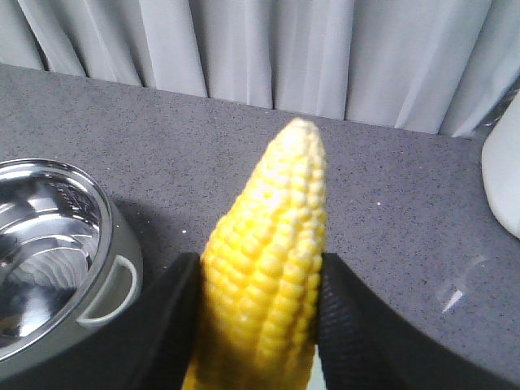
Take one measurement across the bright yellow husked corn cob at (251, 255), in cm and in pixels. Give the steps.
True span ≈ 3.2 cm
Opposite edges: (206, 249), (320, 265)
Apparent span = √((320 − 206)² + (265 − 249)²) = 115 px
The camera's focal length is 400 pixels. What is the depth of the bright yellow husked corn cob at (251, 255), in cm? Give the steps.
Depth = focal length × true span ÷ apparent span = 400 × 3.2 ÷ 115 = 11.1 cm
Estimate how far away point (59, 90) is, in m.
0.763
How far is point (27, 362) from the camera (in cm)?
36.9
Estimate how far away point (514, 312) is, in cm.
48.1
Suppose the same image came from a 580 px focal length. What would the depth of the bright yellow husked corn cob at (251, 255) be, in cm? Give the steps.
Depth = focal length × true span ÷ apparent span = 580 × 3.2 ÷ 115 = 16.1 cm
